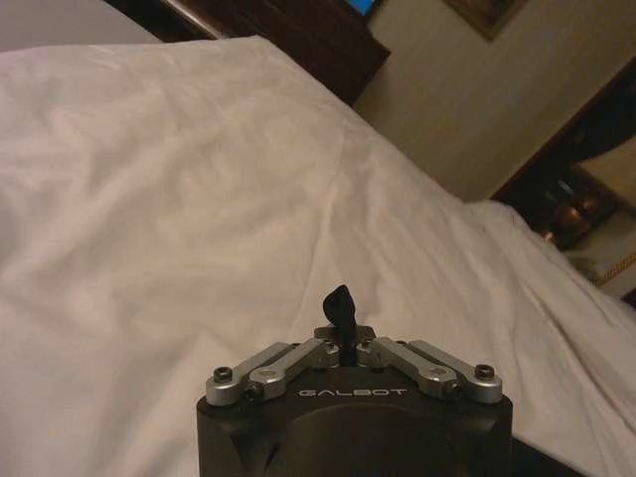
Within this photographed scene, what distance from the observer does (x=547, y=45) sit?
2.881m

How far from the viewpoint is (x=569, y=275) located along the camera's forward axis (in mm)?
1053

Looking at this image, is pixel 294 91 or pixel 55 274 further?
pixel 294 91

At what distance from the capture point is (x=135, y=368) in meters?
0.214

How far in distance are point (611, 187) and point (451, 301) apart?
74.78 inches

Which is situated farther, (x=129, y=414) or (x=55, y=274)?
(x=55, y=274)

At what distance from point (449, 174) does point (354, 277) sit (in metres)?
3.200

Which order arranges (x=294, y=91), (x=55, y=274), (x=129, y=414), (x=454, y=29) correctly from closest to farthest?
(x=129, y=414) < (x=55, y=274) < (x=294, y=91) < (x=454, y=29)

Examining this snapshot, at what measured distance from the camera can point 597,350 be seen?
835 millimetres

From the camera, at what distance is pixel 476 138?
3242 millimetres

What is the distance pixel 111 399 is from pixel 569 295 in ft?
3.571

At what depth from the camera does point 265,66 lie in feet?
3.463

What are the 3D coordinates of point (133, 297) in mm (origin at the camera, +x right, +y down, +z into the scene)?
(-121, 35, 253)

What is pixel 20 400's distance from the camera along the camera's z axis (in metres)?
0.173

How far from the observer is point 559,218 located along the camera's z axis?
222.4 cm

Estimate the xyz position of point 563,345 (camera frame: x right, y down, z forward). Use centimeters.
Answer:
(55.9, 23.3, 89.1)

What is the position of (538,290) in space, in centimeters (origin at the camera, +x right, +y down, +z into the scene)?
(58.8, 12.6, 105.0)

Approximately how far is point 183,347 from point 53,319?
72 millimetres

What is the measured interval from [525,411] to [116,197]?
1.739 feet

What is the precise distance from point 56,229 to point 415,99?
323.5cm

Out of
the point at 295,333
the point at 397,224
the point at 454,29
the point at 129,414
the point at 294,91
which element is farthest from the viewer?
the point at 454,29

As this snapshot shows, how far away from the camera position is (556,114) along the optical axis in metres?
3.104
